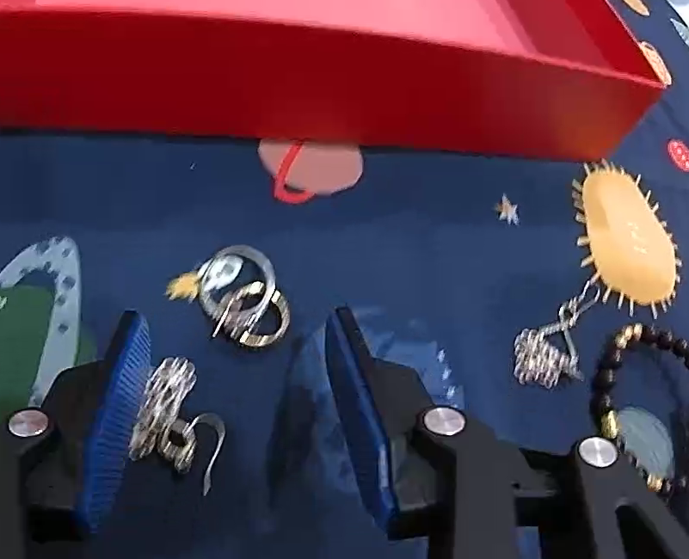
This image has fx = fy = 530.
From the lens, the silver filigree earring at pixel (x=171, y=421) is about 0.123m away.
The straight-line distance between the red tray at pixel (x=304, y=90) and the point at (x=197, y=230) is 0.051m.
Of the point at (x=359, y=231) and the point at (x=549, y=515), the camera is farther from the point at (x=359, y=231).
